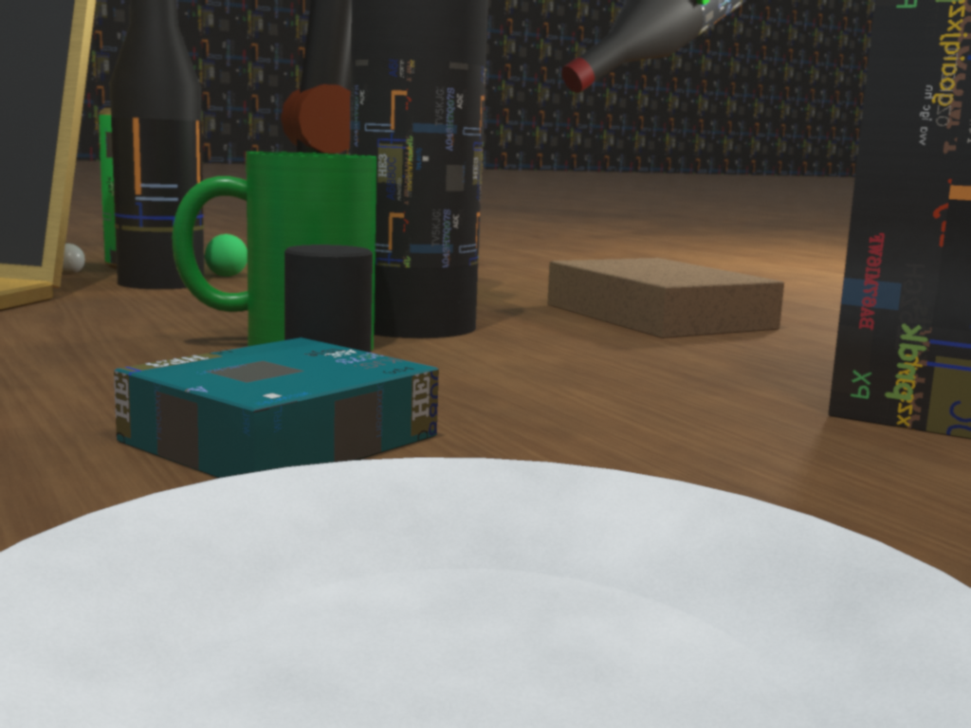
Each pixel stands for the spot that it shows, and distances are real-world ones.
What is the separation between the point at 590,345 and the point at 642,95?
353.9 centimetres

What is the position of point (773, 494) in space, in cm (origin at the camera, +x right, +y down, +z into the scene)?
(9.5, 4.3, 34.3)

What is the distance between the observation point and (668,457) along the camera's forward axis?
37.9cm

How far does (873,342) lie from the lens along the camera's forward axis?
43.1 cm

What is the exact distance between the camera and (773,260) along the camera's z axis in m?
1.061

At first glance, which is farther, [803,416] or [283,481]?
[803,416]

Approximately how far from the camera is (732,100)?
13.650 ft

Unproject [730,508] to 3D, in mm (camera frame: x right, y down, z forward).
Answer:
(66, 39, 278)

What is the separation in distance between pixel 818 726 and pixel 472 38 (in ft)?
1.453

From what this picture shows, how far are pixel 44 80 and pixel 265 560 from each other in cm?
52.5

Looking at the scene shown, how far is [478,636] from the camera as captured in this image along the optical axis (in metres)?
0.229

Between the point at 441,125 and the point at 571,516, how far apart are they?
32.7 centimetres

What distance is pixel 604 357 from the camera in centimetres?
54.9

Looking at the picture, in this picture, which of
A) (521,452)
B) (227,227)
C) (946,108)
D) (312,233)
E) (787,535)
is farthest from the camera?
(227,227)

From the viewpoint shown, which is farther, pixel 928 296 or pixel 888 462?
pixel 928 296

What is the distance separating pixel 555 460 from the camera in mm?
370

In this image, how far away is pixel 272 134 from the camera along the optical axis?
127.52 inches
